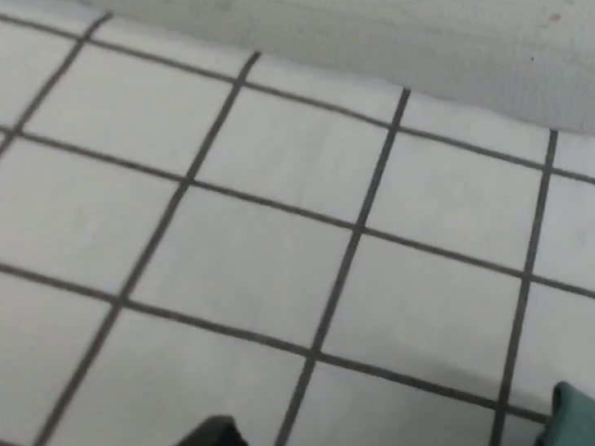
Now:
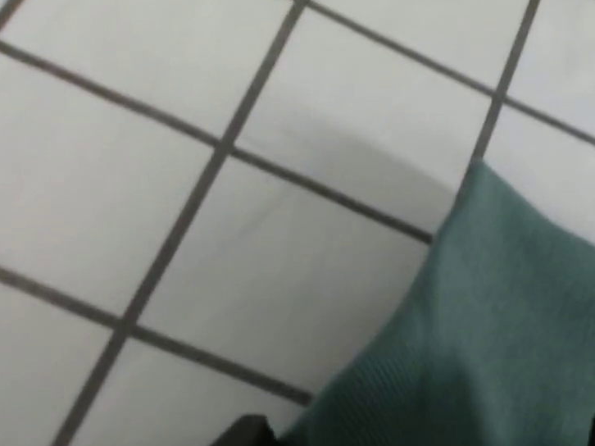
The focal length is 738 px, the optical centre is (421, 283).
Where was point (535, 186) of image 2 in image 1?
[568, 347]
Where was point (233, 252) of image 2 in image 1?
[332, 442]
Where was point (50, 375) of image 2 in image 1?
out of view
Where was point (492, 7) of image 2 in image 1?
[508, 204]
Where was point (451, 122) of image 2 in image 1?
[490, 304]
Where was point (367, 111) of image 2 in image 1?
[421, 307]
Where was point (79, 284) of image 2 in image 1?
out of view
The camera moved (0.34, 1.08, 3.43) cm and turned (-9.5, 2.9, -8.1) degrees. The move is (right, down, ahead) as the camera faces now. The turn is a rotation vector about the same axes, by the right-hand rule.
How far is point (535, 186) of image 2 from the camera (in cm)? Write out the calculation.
Same point in image 1: (568, 347)
Lens distortion: small
Without the rotation = (568, 347) rotated by (9.5, -2.9, 8.1) degrees = (527, 242)
Disparity in y = 242 - 186 = 56 px
Pixels from centre = 242 - 283 = -41 px
Depth = (focal length · move down - pixels from centre · move ahead) / disparity = (738 · 1.08 - (-41) · 3.43) / 56 = (797.04 - (-140.63)) / 56 = 937.67 / 56 = 16.7 cm
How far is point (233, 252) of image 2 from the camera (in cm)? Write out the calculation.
Same point in image 1: (332, 442)
Lens distortion: small
Without the rotation = (332, 442) rotated by (9.5, -2.9, 8.1) degrees = (283, 302)
Disparity in x = 283 - 233 = 50 px
Pixels from centre = 283 - 421 = -138 px
Depth = (focal length · move right - pixels from centre · move ahead) / disparity = (738 · 0.34 - (-138) · 3.43) / 50 = (250.92 - (-473.34)) / 50 = 724.26 / 50 = 14.5 cm
